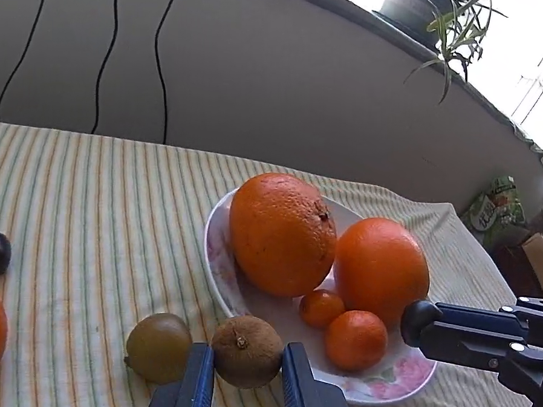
Question: Depth of the tangerine at pixel (381, 269) from the viewer? (in m) Digits only.
Answer: 0.213

Question: I want to know how far the orange at pixel (280, 223) is from the camera. (in m) Digits only.
Answer: 0.187

Question: Tell me the distance between the camera and the brown round fruit at pixel (247, 346). (in m) Digits only.
Answer: 0.115

Question: What's the actual width across the orange at pixel (280, 223)? (in m) Digits only.
Answer: 0.059

Question: what's the real distance the orange at pixel (280, 223) to the tangerine at pixel (381, 269)
(in m) Digits only.
Answer: 0.073

